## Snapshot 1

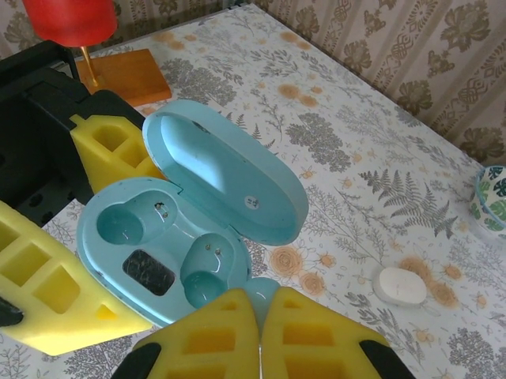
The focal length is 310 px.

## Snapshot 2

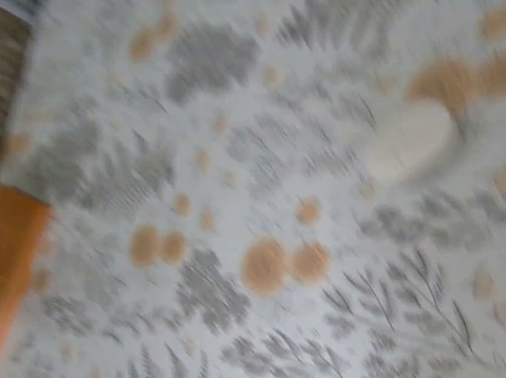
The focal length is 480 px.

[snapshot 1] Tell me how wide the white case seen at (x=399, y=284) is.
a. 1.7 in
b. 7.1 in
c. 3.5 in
a
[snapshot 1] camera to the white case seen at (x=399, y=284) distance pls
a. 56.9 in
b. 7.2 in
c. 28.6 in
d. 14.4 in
d
